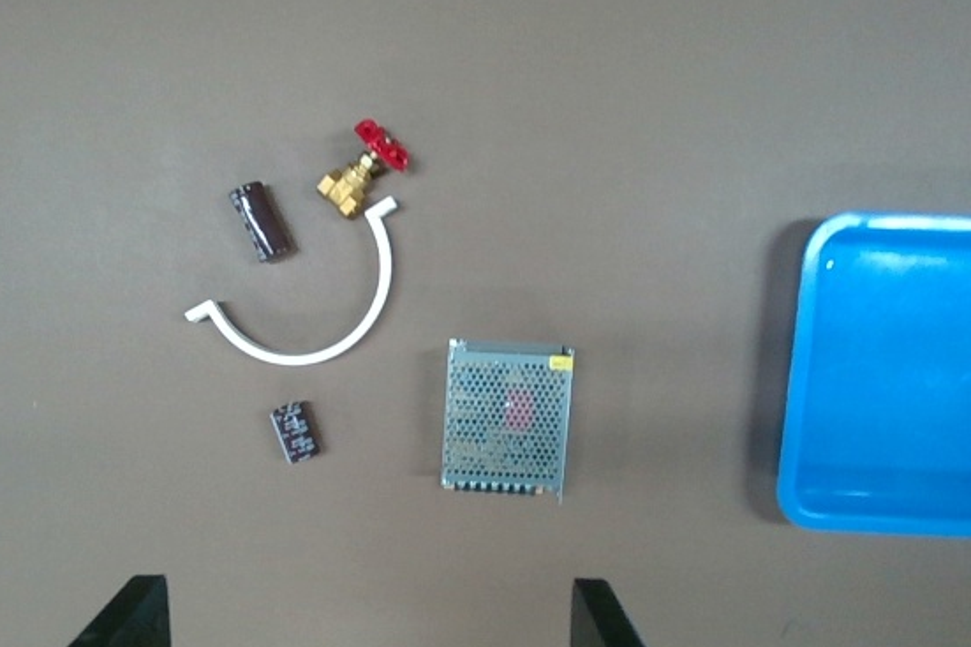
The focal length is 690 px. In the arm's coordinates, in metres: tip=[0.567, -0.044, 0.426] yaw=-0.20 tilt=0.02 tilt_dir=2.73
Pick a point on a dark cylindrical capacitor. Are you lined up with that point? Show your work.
Dark cylindrical capacitor: pixel (272, 242)
Going straight down, the gripper lands at: (411, 386)
Gap right in the picture ≈ -0.110 m
Gap up in the picture ≈ 0.124 m
Picture right, in the arm's axes = (cos(yaw), sin(yaw)) = (cos(-0.20), sin(-0.20)) = (0.980, -0.199)
Picture up, in the arm's axes = (-sin(yaw), cos(yaw)) = (0.199, 0.980)
Move = gap right × picture right + gap up × picture up = -0.110 × (0.980, -0.199) + 0.124 × (0.199, 0.980) = (-0.083, 0.143) m
New position = tip + move = (0.567, -0.044) + (-0.083, 0.143) = (0.484, 0.099) m
Distance to move = √((-0.083)² + 0.143²) = 0.165 m
Lined up (within 0.02 m)? 0.165 ≥ 0.02, so no
